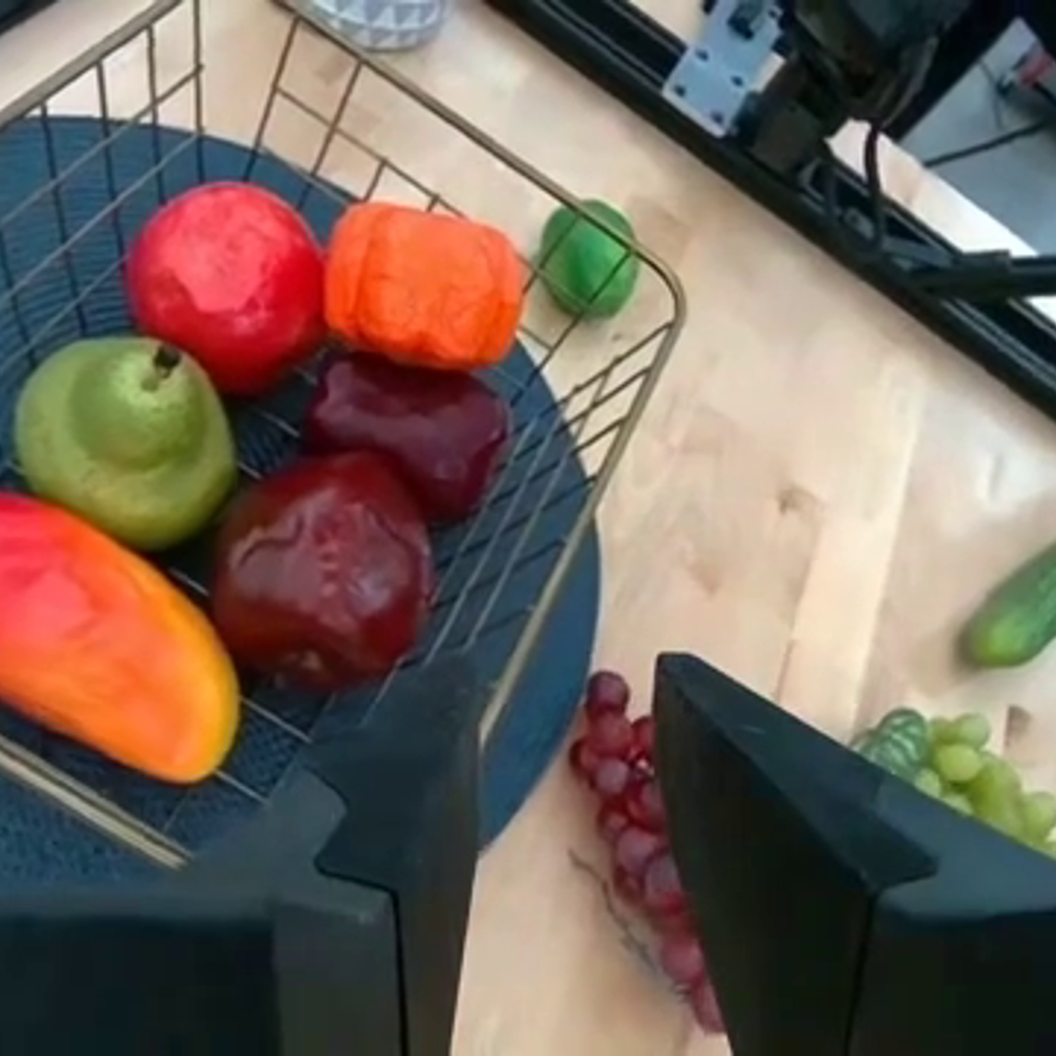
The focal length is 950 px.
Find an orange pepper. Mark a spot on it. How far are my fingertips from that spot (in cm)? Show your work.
Where the fingertips would meet: pixel (565, 703), depth ≈ 11.0 cm
Orange pepper: pixel (426, 277), depth ≈ 33.6 cm
Forward = object depth - fingertip depth = 33.6 - 11.0 = 22.6 cm
Right of the fingertips ≈ -2.8 cm
Down from the fingertips ≈ -11.1 cm
Straight-line distance = sqrt(forward^2 + right^2 + down^2) = sqrt(22.6^2 + (-2.8)^2 + (-11.1)^2) = 25.3 cm
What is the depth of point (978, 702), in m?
0.52
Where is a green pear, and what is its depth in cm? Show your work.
Pixel: (121, 423)
Edges: (28, 378), (231, 491)
Span in pixels = sqrt((231 - 28)^2 + (491 - 378)^2) = 232 px
Real span ≈ 7.8 cm
Depth = focal length * real span / span in pixels = 950 * 7.8 / 232 = 31.9 cm
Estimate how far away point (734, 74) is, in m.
0.64
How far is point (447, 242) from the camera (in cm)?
33.9
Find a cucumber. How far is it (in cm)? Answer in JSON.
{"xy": [1039, 599], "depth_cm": 52.6}
